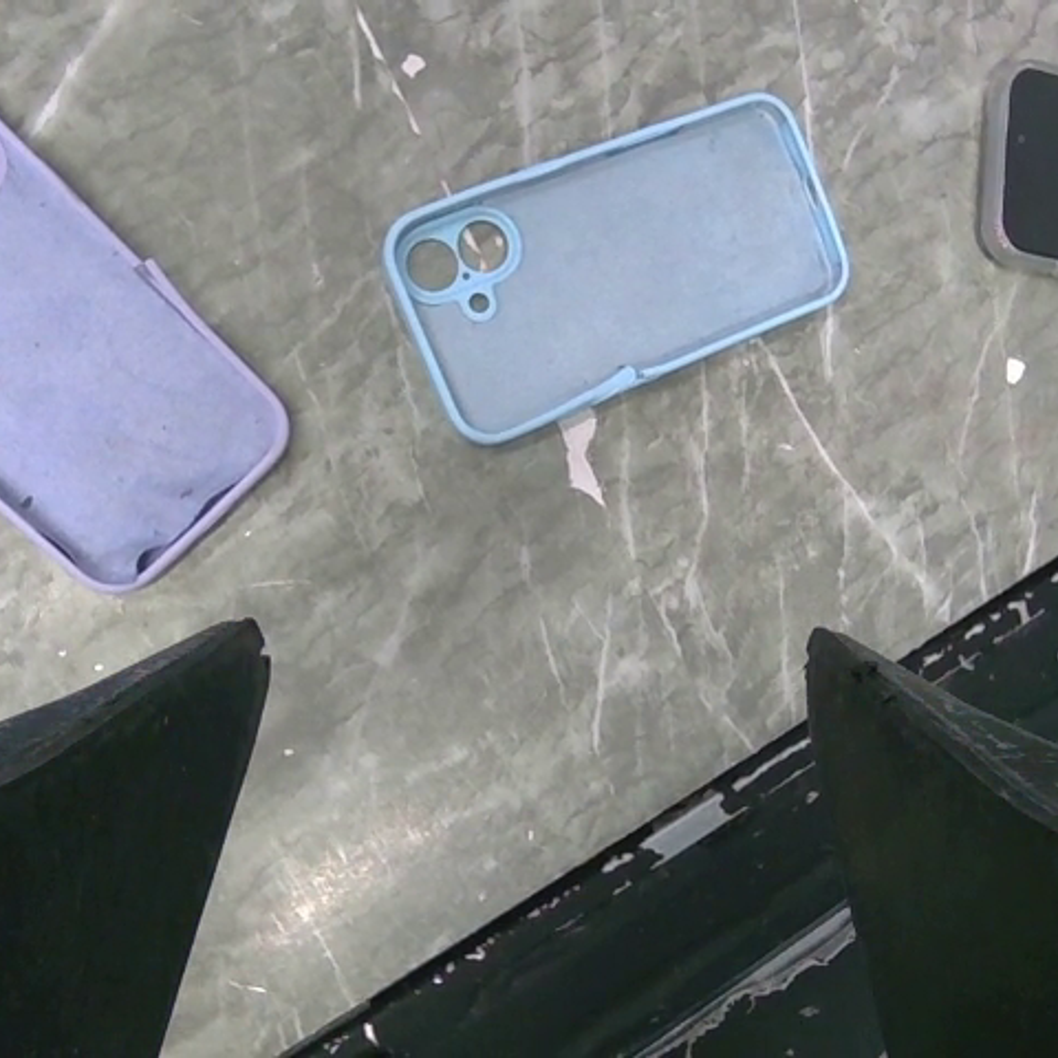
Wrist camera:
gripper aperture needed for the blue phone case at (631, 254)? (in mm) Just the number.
77
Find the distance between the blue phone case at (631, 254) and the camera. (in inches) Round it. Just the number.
12
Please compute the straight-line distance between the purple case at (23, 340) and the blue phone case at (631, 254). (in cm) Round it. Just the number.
18
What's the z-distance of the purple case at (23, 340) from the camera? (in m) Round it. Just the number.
0.27
